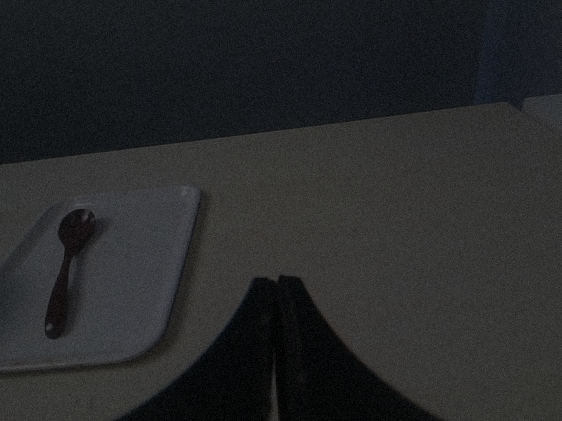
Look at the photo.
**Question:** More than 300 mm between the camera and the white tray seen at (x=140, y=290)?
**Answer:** Yes

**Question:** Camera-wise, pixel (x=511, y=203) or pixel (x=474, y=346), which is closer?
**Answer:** Pixel (x=474, y=346)

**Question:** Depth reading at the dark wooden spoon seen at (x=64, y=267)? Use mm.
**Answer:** Around 427 mm

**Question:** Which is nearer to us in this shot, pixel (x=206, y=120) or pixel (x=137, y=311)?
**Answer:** Pixel (x=137, y=311)

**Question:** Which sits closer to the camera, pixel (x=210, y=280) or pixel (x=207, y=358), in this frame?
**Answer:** Pixel (x=207, y=358)

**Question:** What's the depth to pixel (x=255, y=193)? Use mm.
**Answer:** Around 526 mm

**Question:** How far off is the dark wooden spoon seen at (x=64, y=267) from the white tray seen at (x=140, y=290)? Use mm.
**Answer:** Around 87 mm

